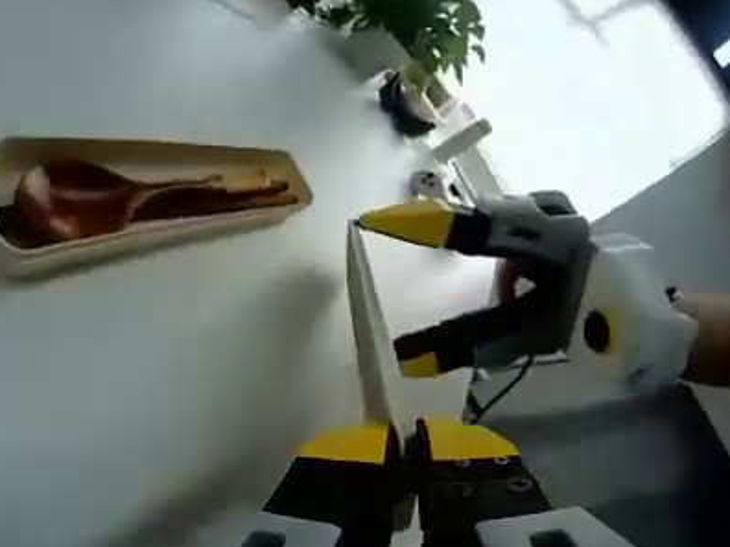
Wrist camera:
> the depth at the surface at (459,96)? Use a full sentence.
The surface at (459,96) sits 7.8 feet from the camera.
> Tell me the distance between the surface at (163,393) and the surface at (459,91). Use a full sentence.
The surface at (163,393) and the surface at (459,91) are 8.7 feet apart.
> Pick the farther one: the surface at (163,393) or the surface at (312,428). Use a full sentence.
Of the pair the surface at (163,393) and the surface at (312,428), the one farther out is the surface at (312,428).
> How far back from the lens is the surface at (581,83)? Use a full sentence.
Measured from the camera, the surface at (581,83) is 6.8 feet away.
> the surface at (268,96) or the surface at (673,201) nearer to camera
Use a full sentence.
Of the surface at (268,96) and the surface at (673,201), the camera is closer to the surface at (268,96).
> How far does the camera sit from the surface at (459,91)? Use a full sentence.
The surface at (459,91) is at a depth of 7.7 feet.
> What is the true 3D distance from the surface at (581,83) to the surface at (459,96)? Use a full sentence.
As the crow flies, the surface at (581,83) to the surface at (459,96) is 2.8 feet.
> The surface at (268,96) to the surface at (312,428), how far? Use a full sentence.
As the crow flies, the surface at (268,96) to the surface at (312,428) is 1.1 feet.
